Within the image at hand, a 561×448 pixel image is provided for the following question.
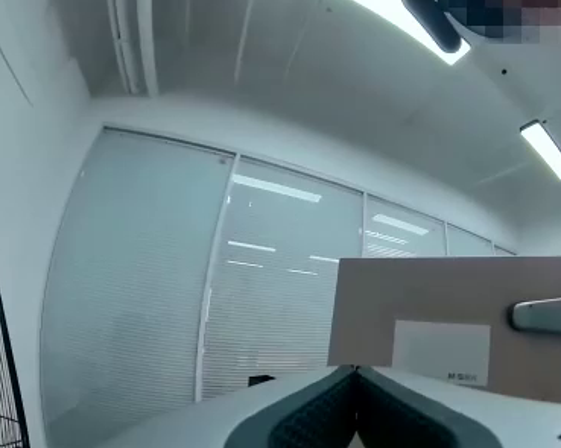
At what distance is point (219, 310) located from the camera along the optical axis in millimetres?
1433

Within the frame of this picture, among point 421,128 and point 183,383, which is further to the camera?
point 421,128

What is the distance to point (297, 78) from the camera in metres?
2.257

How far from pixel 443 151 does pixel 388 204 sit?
5.003ft

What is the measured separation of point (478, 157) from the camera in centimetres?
252.0

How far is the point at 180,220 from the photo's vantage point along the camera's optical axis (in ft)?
5.176

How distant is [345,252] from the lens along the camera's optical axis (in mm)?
1757

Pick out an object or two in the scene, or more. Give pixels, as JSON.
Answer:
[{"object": "folder", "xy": [449, 337]}]

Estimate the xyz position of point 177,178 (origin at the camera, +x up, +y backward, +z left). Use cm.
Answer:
(32.4, -167.0, 73.5)

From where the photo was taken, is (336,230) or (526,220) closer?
(336,230)

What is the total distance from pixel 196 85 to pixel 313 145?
3.813ft

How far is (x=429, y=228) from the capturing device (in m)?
2.085

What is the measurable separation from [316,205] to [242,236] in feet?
2.063

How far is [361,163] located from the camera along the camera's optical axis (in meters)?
2.114

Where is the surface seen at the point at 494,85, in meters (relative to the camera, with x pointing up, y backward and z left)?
(1.682, -1.645, -2.185)

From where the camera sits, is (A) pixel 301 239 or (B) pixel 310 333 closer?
(B) pixel 310 333

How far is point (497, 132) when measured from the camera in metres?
2.068

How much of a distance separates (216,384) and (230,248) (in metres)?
0.876
